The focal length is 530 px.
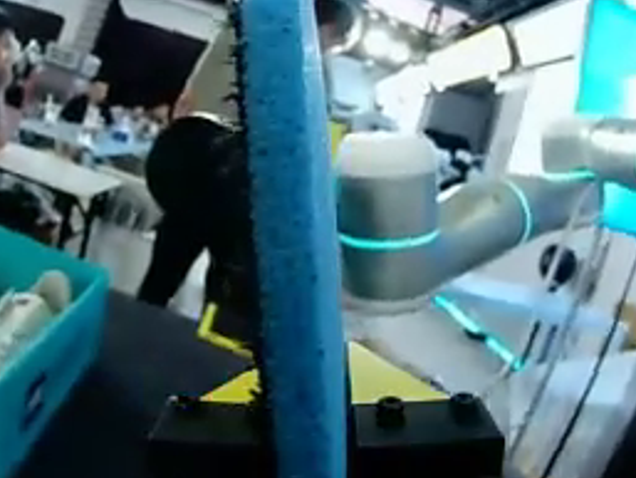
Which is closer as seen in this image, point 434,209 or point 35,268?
point 434,209

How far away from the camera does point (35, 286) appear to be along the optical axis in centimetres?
60.5

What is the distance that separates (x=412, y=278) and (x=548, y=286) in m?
3.501

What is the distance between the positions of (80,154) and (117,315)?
217.4cm

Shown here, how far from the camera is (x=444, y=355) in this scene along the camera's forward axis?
371.4cm

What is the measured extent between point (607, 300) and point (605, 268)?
26.8 cm

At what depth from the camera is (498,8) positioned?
5.944 metres

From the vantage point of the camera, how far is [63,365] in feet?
1.710

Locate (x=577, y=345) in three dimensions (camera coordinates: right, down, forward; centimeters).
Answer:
(149.6, 67.4, 276.3)

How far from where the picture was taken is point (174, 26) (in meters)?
6.372

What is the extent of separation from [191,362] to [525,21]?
17.717 ft

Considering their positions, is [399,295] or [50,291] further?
[50,291]

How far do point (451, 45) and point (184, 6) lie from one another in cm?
358.6

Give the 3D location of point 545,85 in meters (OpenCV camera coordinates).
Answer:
(2.241, -1.437, 4.623)

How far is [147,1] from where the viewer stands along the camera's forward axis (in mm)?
6263

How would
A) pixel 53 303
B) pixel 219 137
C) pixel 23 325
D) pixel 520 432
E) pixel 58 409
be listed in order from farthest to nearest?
pixel 520 432
pixel 53 303
pixel 58 409
pixel 23 325
pixel 219 137

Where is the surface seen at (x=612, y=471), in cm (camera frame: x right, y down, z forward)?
(113.3, 97.6, 169.6)

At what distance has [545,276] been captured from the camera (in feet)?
12.055

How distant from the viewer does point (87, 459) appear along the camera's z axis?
484 millimetres

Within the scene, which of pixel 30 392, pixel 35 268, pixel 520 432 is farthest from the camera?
pixel 520 432

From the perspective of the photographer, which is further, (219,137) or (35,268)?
(35,268)

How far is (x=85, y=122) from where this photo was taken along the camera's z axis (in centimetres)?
324.1

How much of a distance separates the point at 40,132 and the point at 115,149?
0.663 metres
